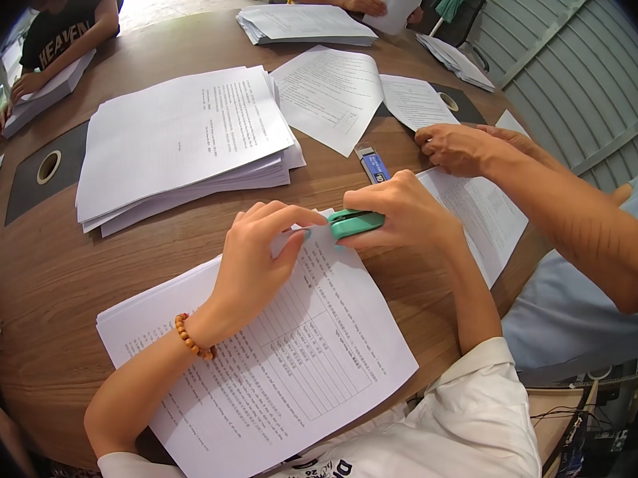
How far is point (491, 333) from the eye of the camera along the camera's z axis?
0.760 feet

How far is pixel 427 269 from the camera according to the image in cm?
31.8

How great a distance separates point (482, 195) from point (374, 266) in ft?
0.956

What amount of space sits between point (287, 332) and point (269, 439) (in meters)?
0.117

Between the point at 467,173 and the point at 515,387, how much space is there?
0.908 ft

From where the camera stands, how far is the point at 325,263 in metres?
0.253

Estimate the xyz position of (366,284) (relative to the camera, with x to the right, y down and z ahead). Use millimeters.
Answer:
(50, 49, 257)

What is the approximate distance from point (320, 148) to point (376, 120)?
13.9 cm

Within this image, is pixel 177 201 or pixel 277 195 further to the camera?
pixel 277 195

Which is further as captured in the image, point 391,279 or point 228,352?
point 391,279

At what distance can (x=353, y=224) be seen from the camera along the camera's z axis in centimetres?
23.2

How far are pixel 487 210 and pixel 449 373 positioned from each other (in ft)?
1.009

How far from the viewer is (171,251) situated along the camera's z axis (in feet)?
0.791

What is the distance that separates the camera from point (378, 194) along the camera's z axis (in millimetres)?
211

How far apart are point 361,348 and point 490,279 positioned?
26.7 cm

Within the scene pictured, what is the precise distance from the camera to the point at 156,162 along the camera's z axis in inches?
9.74

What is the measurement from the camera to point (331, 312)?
238mm

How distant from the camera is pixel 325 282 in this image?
24.8 cm

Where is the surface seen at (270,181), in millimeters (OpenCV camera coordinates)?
(-59, -70, 289)

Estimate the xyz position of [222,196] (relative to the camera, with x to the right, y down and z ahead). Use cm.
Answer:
(-11.8, -5.3, 28.4)

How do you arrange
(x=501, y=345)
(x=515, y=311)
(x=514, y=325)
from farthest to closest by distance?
1. (x=515, y=311)
2. (x=514, y=325)
3. (x=501, y=345)

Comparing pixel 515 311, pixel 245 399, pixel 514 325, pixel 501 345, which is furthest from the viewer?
pixel 515 311
